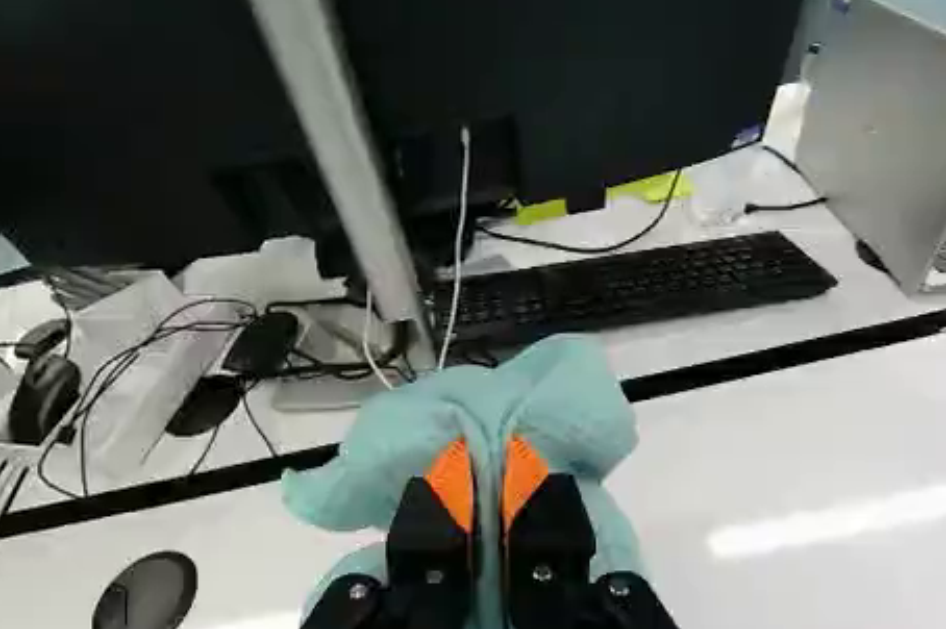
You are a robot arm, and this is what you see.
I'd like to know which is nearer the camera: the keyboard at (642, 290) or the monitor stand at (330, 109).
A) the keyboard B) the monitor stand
B
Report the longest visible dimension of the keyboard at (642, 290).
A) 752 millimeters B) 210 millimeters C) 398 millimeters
C
